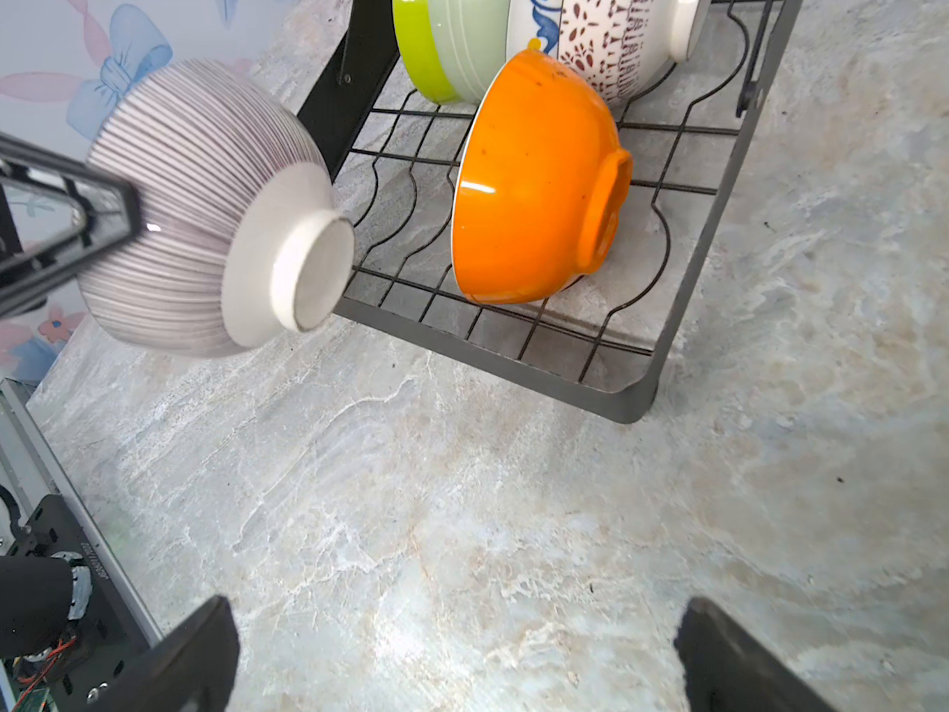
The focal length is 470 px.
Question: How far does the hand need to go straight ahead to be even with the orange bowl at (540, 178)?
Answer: 15.5 cm

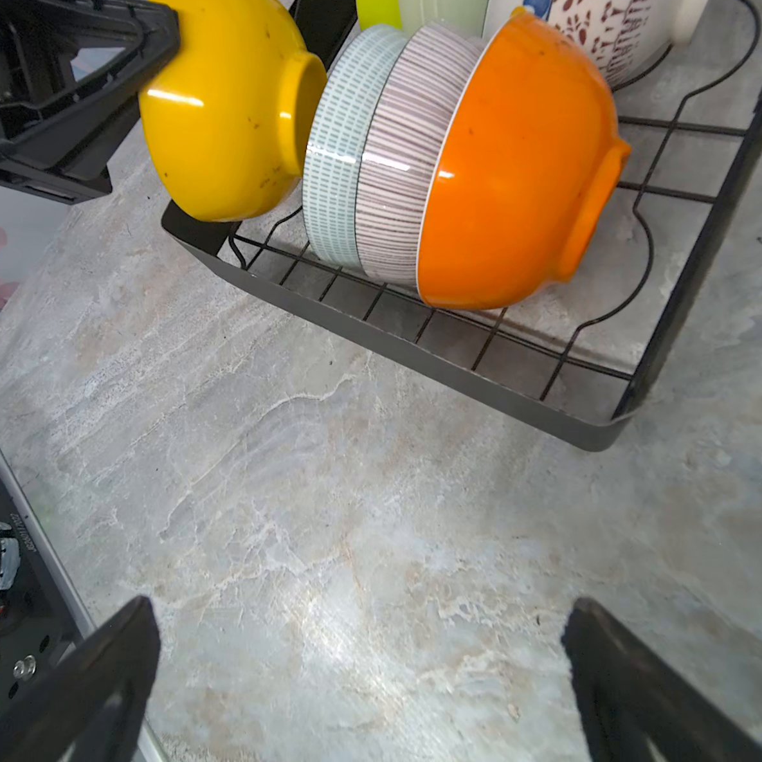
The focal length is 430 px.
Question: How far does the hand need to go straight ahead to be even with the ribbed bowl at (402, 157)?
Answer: 13.7 cm

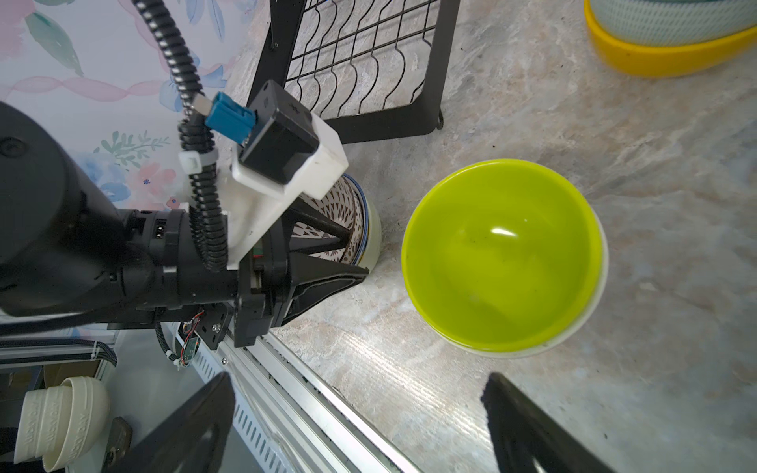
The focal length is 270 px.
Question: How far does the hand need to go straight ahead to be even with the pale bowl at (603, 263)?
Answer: 5.3 cm

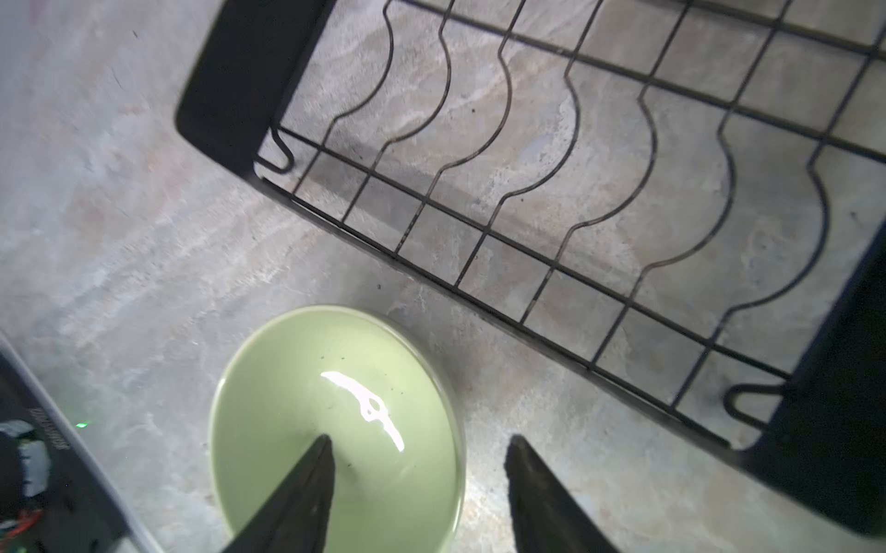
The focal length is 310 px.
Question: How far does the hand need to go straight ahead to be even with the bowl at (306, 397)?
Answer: 5.8 cm

